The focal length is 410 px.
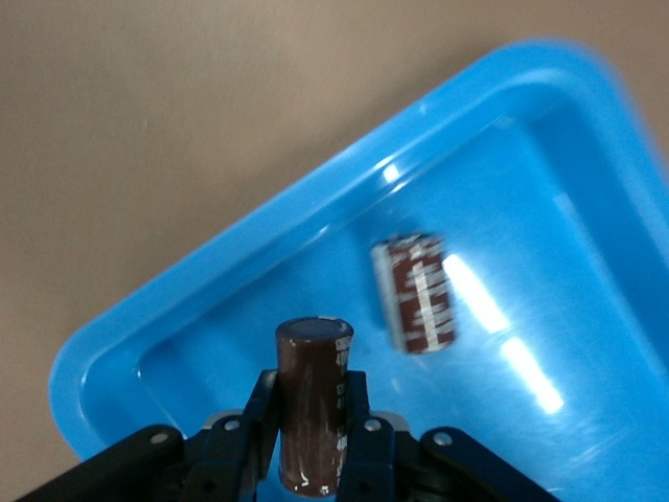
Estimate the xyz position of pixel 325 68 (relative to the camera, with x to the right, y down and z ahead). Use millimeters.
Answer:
(-5, -83, 179)

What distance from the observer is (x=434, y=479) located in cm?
10.5

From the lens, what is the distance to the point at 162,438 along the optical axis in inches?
4.28

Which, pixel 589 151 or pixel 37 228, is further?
pixel 37 228

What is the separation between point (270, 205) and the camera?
0.154 m

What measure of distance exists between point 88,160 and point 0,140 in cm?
4.1

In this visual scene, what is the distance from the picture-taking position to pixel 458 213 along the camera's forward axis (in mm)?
184

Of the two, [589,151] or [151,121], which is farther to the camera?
[151,121]

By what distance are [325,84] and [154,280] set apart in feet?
0.364

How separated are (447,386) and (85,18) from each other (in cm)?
23.6

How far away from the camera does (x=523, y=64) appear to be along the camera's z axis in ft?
0.482

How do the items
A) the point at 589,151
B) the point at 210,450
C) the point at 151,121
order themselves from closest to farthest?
the point at 210,450 → the point at 589,151 → the point at 151,121

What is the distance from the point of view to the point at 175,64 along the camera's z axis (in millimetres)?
179

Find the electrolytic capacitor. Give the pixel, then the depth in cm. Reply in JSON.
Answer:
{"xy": [310, 403], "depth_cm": 13.9}

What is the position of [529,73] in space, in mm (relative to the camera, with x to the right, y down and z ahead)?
(70, -67, 148)

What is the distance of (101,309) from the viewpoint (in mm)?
195

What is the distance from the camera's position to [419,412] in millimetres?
198

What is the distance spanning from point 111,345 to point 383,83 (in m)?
0.160
